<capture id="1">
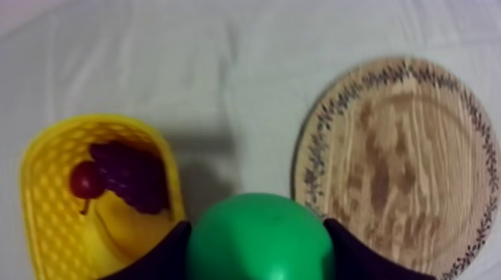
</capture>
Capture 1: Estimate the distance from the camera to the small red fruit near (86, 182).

The small red fruit near (86, 182) is at a depth of 315 millimeters.

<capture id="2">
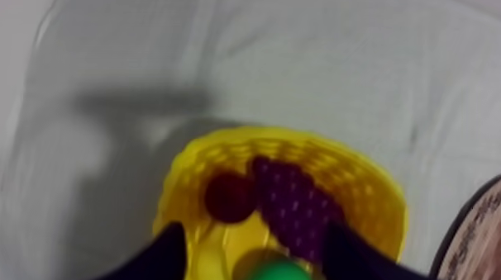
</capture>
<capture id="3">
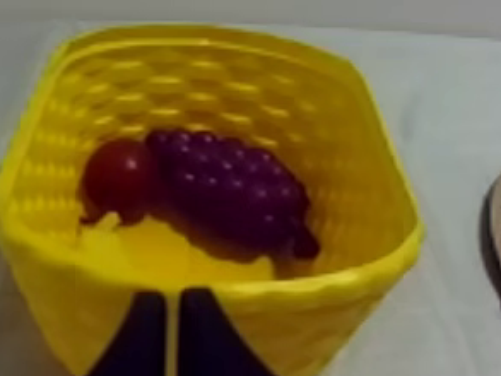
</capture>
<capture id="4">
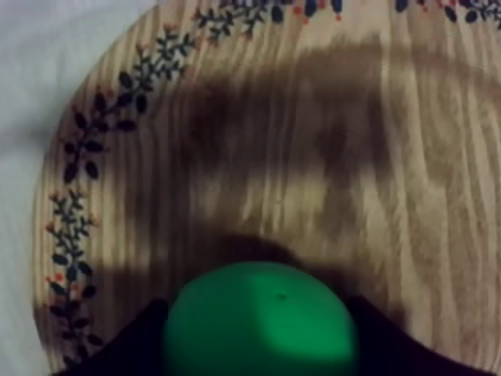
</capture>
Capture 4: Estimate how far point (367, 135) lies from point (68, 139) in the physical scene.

distance from point (68, 139) to point (367, 135) is roughly 129 millimeters

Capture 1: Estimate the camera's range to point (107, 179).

The camera is separated from point (107, 179) by 315 millimeters.

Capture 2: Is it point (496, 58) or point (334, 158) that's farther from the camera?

Of point (496, 58) and point (334, 158), the more remote from the camera is point (496, 58).

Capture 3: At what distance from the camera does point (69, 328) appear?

In camera coordinates, point (69, 328) has a depth of 280 millimeters.

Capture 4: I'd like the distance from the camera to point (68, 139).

The estimated depth of point (68, 139) from the camera is 158 millimeters.

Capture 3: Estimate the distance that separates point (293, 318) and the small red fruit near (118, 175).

A string stretched from point (293, 318) to the small red fruit near (118, 175) would measure 181 millimeters.

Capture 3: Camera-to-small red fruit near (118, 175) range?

The distance between the lens and the small red fruit near (118, 175) is 401 millimeters.

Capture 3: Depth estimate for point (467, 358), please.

Looking through the camera, point (467, 358) is about 378 millimeters away.

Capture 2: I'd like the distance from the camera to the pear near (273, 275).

The pear near (273, 275) appears at a camera distance of 300 millimeters.

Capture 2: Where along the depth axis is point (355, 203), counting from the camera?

Point (355, 203) sits 294 millimeters from the camera.

